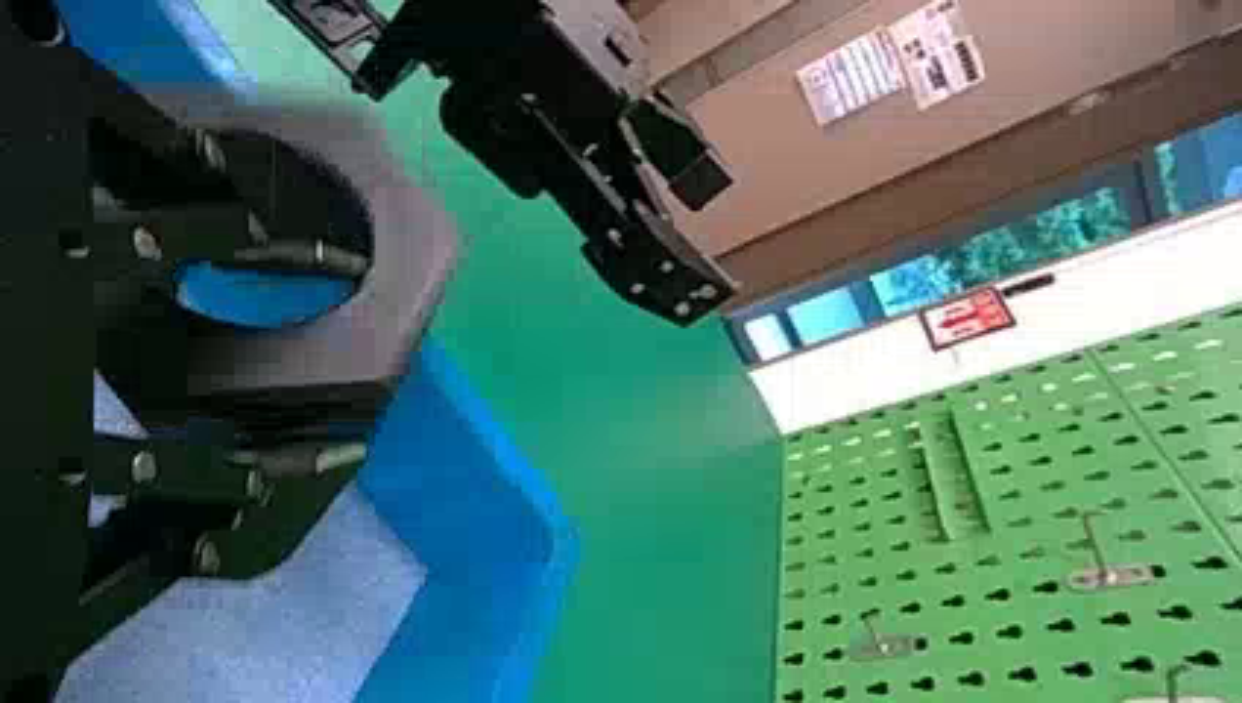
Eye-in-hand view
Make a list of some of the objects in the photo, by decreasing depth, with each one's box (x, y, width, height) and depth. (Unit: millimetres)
- red sign: [920, 287, 96, 65]; 1358 mm
- green pegboard: [776, 308, 466, 395]; 834 mm
- metal pegboard hook: [849, 609, 71, 53]; 757 mm
- metal pegboard hook: [1069, 510, 88, 82]; 687 mm

